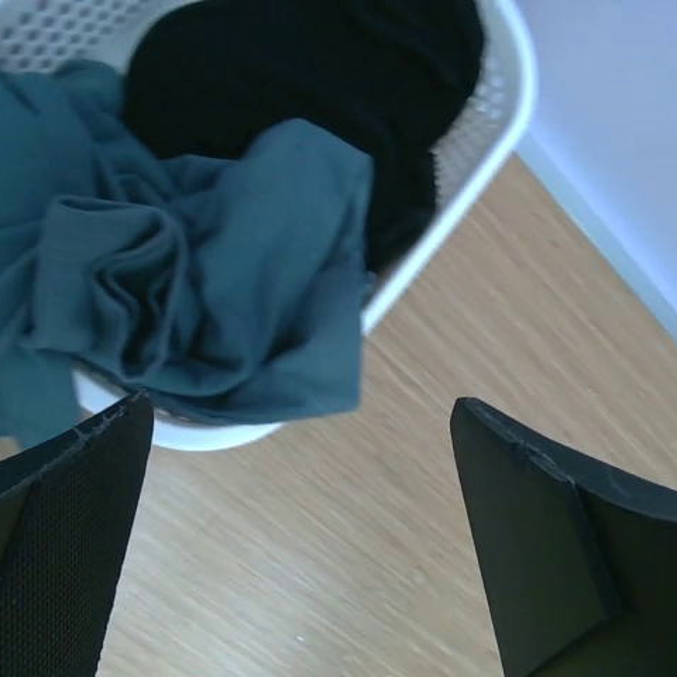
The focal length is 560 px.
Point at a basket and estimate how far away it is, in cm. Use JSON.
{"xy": [24, 34], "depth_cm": 27.0}
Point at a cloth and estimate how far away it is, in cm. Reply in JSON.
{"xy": [378, 71], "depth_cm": 34.9}
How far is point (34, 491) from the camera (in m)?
0.085
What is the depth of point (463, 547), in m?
0.422
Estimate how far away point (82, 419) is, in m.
0.255
